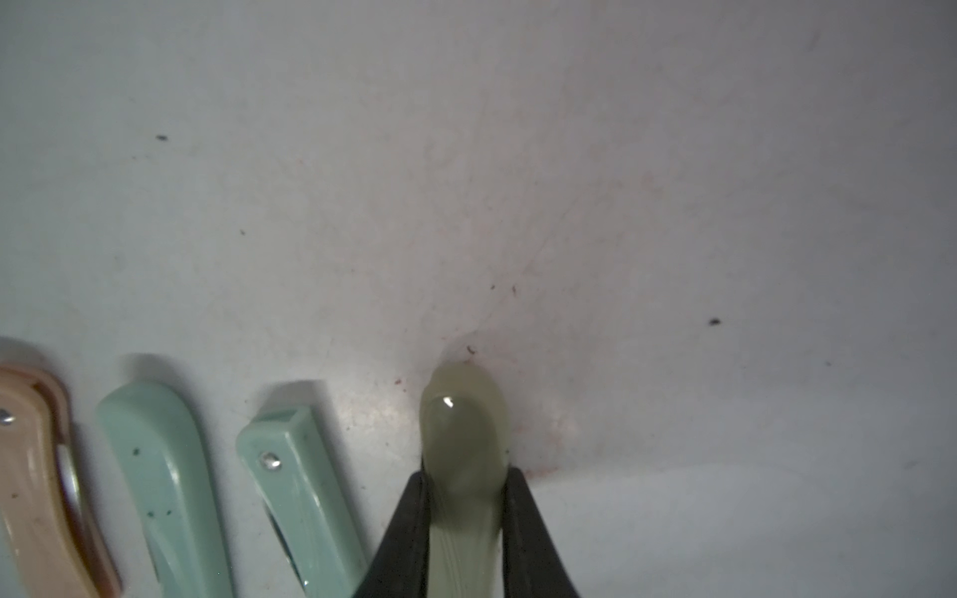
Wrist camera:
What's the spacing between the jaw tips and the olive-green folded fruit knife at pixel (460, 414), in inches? ~1.1 in.
